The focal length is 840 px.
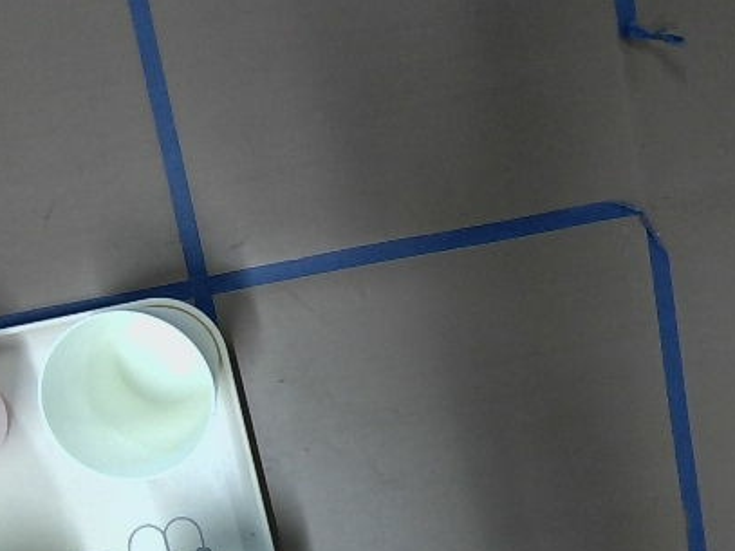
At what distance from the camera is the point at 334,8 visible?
0.425 metres

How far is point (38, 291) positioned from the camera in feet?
1.430

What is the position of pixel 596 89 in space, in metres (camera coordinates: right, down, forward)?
(0.116, -0.094, 0.434)

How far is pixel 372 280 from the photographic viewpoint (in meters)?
0.441

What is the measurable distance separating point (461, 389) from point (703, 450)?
13.7cm

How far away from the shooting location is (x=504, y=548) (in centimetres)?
45.9

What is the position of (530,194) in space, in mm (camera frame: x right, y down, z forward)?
(84, -42, 438)

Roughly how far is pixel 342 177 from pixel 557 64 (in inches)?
4.82

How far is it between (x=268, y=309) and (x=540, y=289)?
0.144 meters

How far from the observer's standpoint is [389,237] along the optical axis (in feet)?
1.439

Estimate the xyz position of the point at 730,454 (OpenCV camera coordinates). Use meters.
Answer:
(0.198, 0.098, 0.457)

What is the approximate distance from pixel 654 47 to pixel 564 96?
0.051m

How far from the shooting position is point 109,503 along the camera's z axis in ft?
1.471

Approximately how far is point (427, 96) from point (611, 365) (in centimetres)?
17.2

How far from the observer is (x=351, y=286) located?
44.1 cm

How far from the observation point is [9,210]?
0.431 meters

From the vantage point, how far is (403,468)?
17.81 inches

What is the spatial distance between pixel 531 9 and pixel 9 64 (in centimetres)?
26.3
